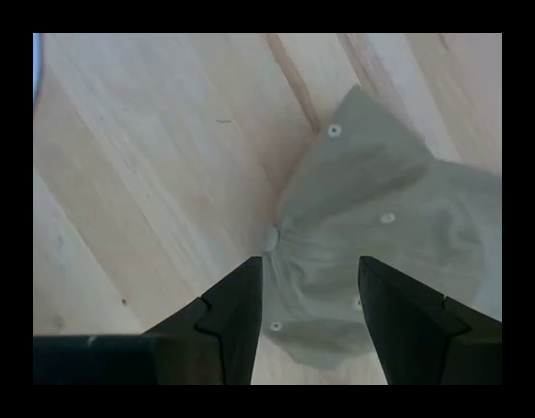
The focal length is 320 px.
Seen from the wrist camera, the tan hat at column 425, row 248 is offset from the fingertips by 81mm right.
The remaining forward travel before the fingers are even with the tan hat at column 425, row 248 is 83mm.
